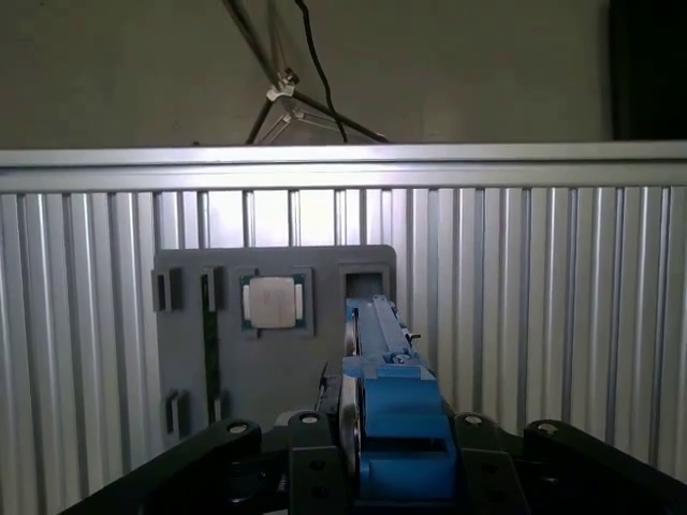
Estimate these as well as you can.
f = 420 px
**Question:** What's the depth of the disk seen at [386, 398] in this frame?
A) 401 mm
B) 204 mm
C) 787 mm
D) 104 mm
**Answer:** D

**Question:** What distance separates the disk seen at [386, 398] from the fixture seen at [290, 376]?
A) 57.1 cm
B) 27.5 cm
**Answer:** B

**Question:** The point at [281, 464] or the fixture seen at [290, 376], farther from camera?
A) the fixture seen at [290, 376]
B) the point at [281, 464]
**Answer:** A

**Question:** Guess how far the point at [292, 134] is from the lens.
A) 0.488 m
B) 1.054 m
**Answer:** B

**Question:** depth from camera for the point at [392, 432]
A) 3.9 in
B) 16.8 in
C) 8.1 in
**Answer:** A

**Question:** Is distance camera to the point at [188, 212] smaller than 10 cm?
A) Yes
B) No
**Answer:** B

